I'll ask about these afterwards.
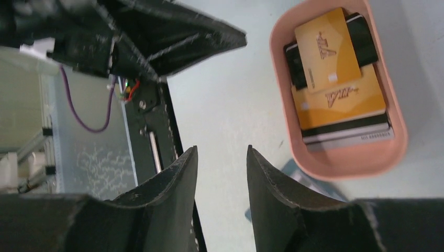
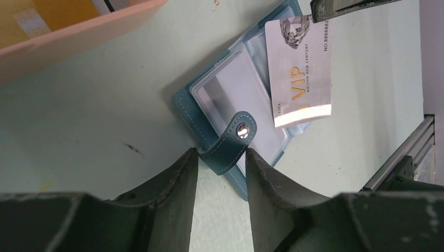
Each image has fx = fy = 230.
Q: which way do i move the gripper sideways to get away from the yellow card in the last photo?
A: Right.
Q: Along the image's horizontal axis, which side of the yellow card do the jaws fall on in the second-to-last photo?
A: Left.
